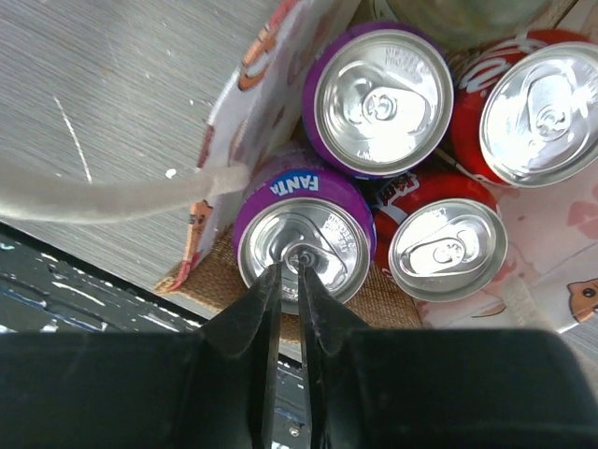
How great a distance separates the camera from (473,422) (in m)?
0.029

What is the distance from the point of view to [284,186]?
15.3 cm

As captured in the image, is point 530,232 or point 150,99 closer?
point 530,232

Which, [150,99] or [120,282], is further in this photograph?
[120,282]

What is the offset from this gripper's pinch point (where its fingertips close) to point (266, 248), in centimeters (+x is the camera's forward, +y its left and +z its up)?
(0.3, 0.9, 1.0)

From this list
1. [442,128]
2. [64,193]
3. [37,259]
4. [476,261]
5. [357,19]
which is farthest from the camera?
[37,259]

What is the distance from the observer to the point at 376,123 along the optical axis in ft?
0.484

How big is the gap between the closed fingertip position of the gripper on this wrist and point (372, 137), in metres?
0.065

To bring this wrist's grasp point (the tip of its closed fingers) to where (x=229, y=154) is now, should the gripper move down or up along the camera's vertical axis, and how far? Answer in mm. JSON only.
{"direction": "up", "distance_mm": 45}

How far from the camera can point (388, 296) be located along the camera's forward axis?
190 mm

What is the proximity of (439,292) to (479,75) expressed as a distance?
97mm

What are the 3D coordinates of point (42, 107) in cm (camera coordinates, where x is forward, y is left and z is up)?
(26.9, 18.7, 9.0)

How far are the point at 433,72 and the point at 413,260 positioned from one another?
80mm

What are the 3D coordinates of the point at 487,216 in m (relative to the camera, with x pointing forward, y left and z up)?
(0.160, -0.085, 0.005)

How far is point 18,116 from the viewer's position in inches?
10.78

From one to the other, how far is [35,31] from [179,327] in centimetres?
25.9

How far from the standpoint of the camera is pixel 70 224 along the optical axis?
310mm

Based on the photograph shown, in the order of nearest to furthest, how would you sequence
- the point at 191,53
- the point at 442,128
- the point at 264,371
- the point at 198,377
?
the point at 198,377 → the point at 264,371 → the point at 442,128 → the point at 191,53

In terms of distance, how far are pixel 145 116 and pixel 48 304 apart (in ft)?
0.700

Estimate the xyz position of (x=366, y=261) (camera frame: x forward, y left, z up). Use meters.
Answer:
(0.156, -0.031, -0.014)

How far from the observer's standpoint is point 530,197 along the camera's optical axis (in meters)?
0.206

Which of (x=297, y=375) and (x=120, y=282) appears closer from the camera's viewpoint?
(x=120, y=282)

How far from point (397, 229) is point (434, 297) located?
4.0cm

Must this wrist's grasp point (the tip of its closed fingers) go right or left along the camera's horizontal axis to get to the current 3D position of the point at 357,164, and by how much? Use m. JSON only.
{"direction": "right", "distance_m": 0.029}

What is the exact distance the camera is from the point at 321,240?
15.2cm

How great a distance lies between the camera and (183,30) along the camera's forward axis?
0.792 feet

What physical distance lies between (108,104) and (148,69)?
41 mm
